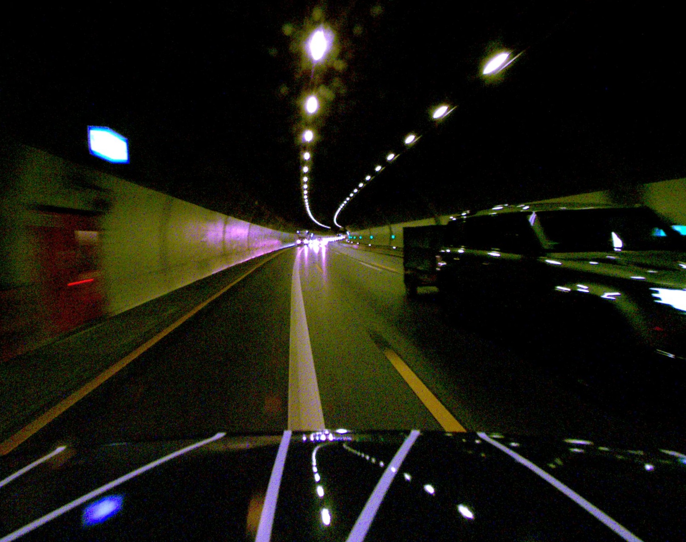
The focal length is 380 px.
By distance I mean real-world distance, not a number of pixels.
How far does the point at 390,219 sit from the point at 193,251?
40444mm

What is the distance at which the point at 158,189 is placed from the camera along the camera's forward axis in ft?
31.7

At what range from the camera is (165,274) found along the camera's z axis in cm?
1105

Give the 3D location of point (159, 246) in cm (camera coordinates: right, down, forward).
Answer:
(-564, -72, 1075)

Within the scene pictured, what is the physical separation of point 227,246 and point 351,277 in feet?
28.6

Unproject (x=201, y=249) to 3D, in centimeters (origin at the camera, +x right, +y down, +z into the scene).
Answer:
(-625, -93, 1570)

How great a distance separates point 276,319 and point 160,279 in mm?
4815

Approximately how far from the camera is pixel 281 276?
1657 cm

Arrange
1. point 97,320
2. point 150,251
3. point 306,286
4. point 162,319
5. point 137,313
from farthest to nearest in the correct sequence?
point 306,286, point 150,251, point 137,313, point 162,319, point 97,320

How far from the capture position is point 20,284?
16.4ft

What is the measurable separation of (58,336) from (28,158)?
295 cm

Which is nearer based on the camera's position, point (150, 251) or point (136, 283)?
point (136, 283)

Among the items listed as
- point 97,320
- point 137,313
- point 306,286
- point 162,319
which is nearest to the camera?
point 97,320

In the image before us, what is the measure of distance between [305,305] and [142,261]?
4.52 meters

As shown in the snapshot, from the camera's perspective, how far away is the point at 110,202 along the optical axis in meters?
7.40

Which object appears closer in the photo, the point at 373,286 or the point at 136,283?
the point at 136,283

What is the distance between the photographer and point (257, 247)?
117 feet

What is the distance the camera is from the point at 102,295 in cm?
723

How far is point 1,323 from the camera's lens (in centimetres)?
452

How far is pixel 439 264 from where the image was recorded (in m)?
7.00

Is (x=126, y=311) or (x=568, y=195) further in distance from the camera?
(x=568, y=195)

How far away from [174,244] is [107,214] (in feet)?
15.7

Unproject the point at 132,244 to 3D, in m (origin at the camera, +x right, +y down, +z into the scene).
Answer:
(-5.37, -0.64, 8.86)
